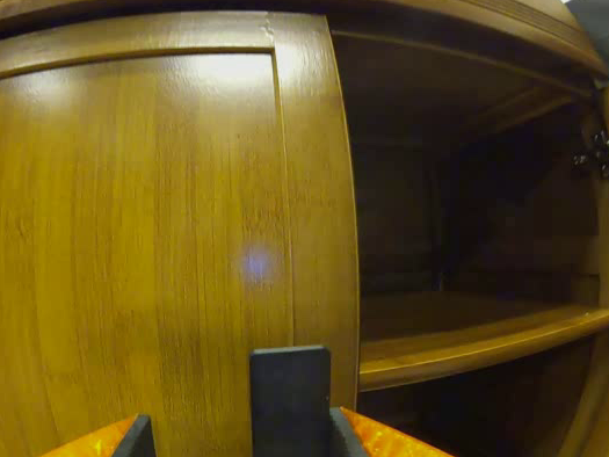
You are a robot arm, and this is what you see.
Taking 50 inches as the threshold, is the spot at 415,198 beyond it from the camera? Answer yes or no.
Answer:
No.
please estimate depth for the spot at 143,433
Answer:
4.6 inches.
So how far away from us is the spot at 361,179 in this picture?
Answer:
20.4 inches.
